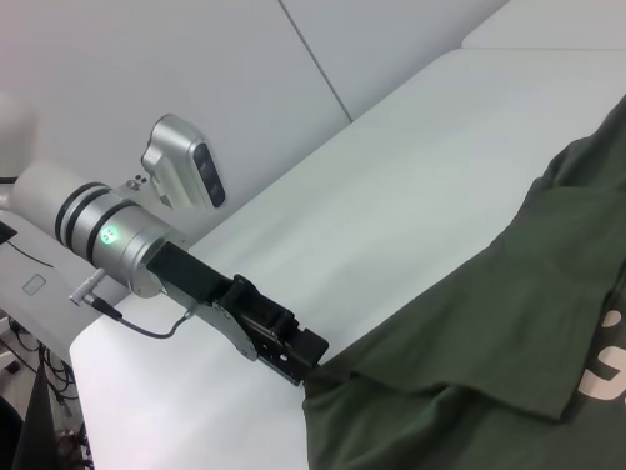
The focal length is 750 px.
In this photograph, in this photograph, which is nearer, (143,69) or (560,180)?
(560,180)

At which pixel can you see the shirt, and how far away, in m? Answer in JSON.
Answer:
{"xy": [510, 340], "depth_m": 0.445}

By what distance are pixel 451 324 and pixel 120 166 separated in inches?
21.10

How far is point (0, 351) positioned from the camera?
143.22 inches

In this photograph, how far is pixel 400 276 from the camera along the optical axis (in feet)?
1.991

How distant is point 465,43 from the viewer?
0.964m

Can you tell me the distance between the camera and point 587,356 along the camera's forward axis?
1.361 ft

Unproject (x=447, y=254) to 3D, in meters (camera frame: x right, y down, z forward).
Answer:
(0.106, 0.015, 0.594)

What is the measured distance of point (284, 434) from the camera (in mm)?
532

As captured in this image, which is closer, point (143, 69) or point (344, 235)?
point (344, 235)

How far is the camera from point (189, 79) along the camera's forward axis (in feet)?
2.961

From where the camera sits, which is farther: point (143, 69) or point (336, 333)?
point (143, 69)

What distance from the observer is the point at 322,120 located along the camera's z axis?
3.214 feet

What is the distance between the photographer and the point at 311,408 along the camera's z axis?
0.518 m

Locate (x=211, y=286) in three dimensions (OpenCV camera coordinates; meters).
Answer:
(-0.069, 0.035, 0.517)

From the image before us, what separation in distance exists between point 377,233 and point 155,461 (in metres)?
0.271

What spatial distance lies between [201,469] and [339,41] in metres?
0.587

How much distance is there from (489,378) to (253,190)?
58.8 cm
